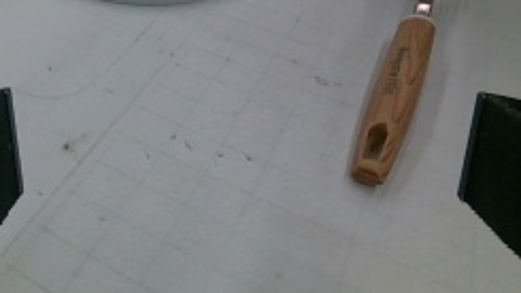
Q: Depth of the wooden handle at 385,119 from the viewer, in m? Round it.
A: 0.23 m.
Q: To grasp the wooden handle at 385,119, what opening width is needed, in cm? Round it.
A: 2 cm.
